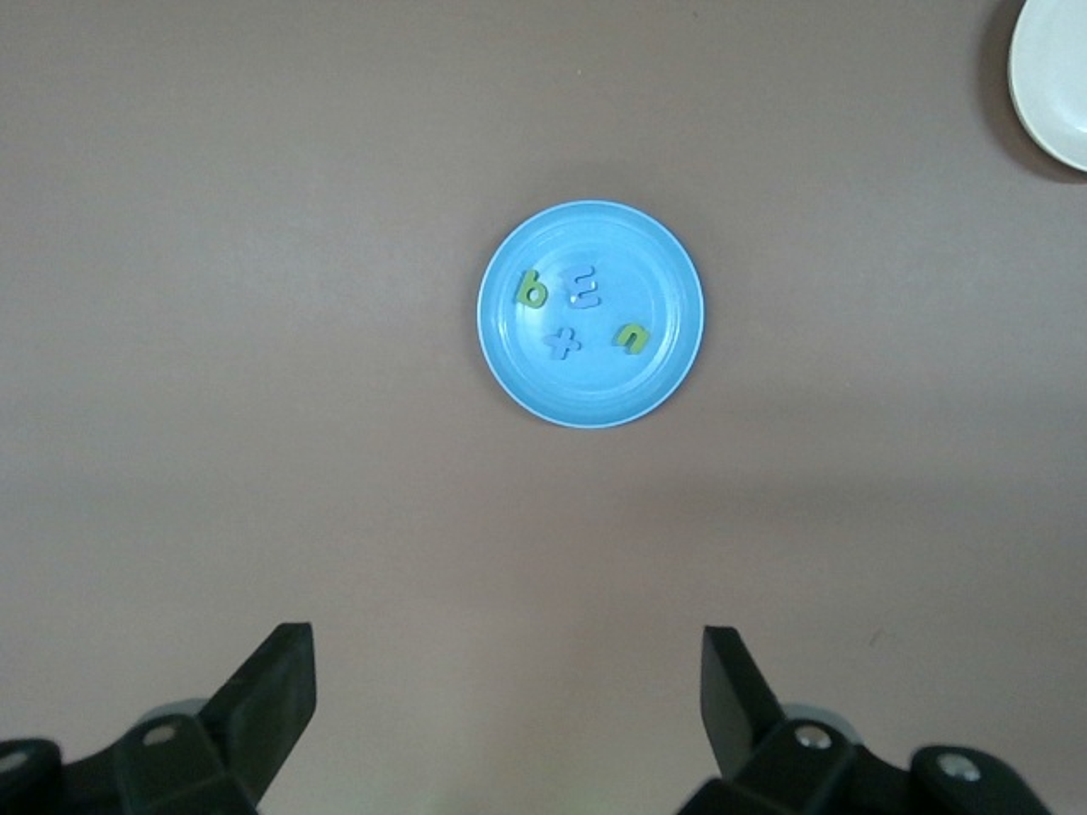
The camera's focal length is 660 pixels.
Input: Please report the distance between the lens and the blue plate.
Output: 598 mm
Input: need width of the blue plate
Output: 199 mm
